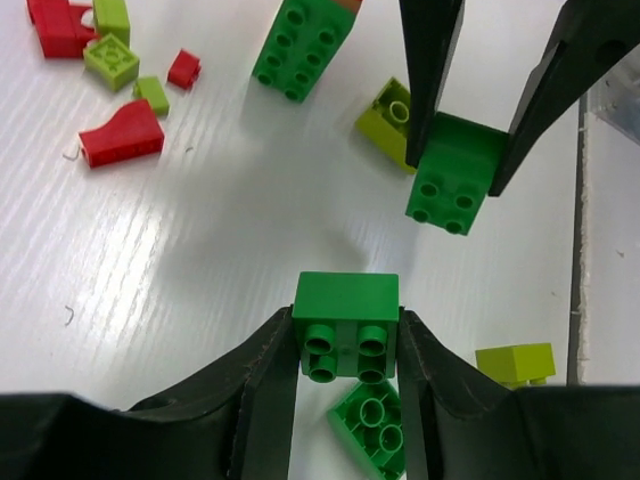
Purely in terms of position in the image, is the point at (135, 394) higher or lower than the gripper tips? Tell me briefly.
The point at (135, 394) is lower in the image.
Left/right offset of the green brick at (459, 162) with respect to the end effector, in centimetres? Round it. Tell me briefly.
About 4 cm to the right.
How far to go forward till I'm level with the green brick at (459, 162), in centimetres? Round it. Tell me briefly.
7 cm ahead.
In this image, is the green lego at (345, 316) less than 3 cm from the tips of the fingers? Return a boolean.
True
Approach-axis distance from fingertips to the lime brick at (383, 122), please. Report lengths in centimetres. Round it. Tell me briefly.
About 14 cm.
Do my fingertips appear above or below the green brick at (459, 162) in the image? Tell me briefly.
The fingertips appear below the green brick at (459, 162) in the image.
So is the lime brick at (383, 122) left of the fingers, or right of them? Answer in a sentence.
Pretty sure it's right.
